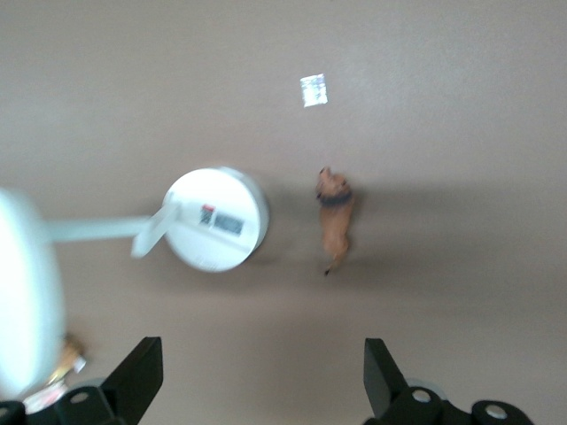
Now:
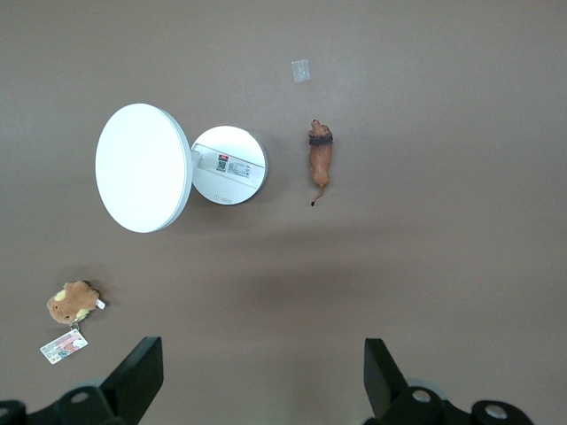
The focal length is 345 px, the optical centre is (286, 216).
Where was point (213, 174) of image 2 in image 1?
[195, 231]
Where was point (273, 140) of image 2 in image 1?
[275, 184]
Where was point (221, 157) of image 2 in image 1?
[204, 208]
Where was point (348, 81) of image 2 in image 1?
[382, 103]
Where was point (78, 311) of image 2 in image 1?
[58, 368]
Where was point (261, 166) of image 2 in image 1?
[255, 221]
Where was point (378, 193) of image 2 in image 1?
[421, 263]
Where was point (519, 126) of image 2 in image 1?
out of view
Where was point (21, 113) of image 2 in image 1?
out of view
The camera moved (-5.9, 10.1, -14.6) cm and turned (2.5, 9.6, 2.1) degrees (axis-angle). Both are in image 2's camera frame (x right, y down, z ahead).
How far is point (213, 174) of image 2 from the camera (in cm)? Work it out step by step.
Same point in image 1: (195, 231)
Lens distortion: small
With the camera's turn undone = (195, 231) rotated by (-2.5, -9.6, -2.1) degrees = (130, 252)
Disparity in x = 130 - 213 = -83 px
Pixels from centre = 130 - 286 = -156 px
Depth = (focal length × move right - pixels from centre × move ahead) / disparity = (345 × (-5.9) - (-156) × (-14.6)) / (-83) = (-2035.5 - 2277.6) / (-83) = -4313.1 / (-83) = 52.0 cm
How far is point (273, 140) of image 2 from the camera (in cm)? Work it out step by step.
Same point in image 1: (275, 184)
Lens distortion: small
With the camera's turn undone = (275, 184) rotated by (-2.5, -9.6, -2.1) degrees = (215, 200)
Disparity in y = 200 - 140 = 60 px
Pixels from centre = 200 - 216 = -16 px
Depth = (focal length × move down - pixels from centre × move ahead) / disparity = (345 × 10.1 - (-16) × (-14.6)) / 60 = (3484.5 - 233.6) / 60 = 3250.9 / 60 = 54.2 cm
